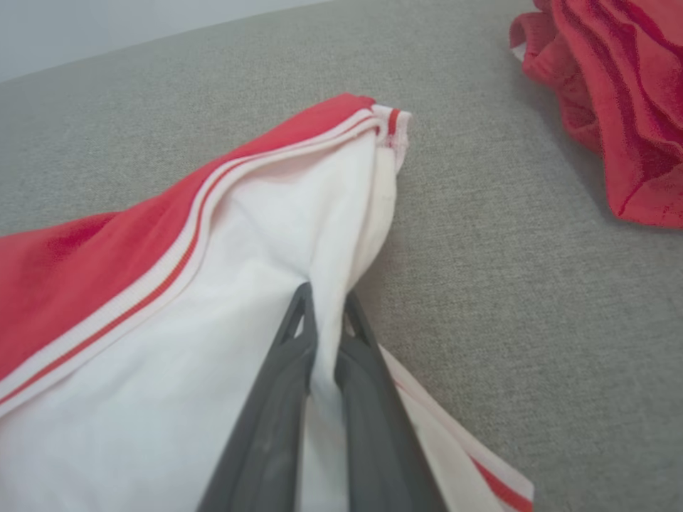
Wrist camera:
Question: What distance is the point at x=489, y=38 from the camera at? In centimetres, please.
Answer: Around 22.9 cm

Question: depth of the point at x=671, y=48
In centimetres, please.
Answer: Around 12.7 cm

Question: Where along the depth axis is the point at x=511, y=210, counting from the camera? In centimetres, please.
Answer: Around 14.6 cm

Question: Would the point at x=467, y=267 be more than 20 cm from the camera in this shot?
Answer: No

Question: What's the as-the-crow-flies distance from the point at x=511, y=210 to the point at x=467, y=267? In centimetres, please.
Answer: Around 3.4 cm

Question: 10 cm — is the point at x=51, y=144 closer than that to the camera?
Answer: No

